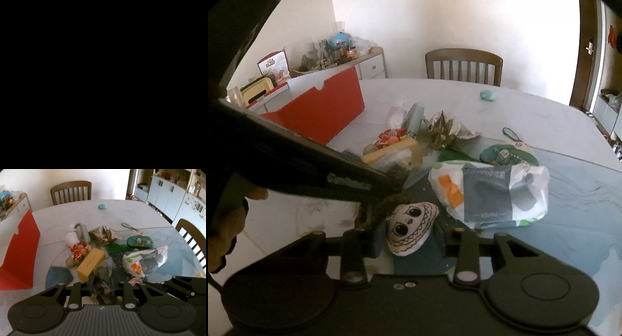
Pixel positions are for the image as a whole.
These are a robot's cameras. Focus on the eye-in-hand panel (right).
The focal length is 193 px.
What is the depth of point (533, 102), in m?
0.388
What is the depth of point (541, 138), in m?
0.280
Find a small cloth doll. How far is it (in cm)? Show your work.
Location: (412, 227)
Opposite edges: (412, 203), (413, 252)
Size in pixels = sqrt((413 - 412)^2 + (252 - 203)^2) = 49 px
Real size: about 3.5 cm
Distance = focal length * real size / size in pixels = 193 * 3.5 / 49 = 13.8 cm
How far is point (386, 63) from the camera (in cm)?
115.0
